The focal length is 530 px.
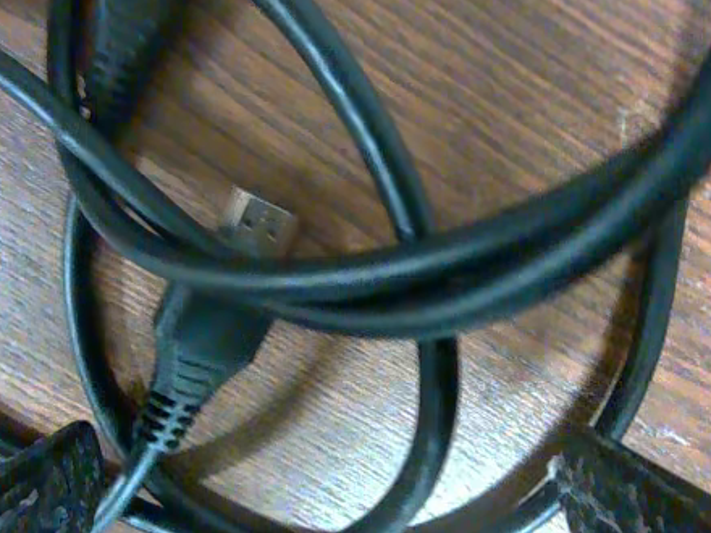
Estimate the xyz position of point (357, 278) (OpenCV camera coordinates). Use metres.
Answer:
(0.000, 0.002, 0.078)

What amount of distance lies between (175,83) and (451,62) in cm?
5.6

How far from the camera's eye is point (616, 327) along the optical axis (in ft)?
0.371

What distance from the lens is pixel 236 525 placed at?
0.116 m

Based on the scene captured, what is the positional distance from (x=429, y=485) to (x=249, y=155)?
0.247 feet

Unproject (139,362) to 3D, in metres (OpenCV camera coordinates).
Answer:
(-0.046, 0.021, 0.111)

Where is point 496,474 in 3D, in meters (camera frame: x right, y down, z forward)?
(0.031, 0.045, 0.117)

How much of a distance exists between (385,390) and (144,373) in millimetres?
52

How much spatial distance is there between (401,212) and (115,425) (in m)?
0.075

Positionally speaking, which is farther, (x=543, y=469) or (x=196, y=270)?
(x=543, y=469)

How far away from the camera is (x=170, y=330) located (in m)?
0.095

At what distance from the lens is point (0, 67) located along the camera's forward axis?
89mm

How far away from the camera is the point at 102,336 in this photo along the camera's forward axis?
0.110 metres

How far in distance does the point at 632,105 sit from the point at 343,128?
0.058m

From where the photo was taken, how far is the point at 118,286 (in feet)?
0.355

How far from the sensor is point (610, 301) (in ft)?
0.368

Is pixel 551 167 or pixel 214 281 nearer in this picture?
pixel 214 281

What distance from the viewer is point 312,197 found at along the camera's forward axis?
0.352 feet

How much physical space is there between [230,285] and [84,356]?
0.154 feet

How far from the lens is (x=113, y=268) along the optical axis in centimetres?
10.8

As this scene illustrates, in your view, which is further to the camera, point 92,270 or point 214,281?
point 92,270
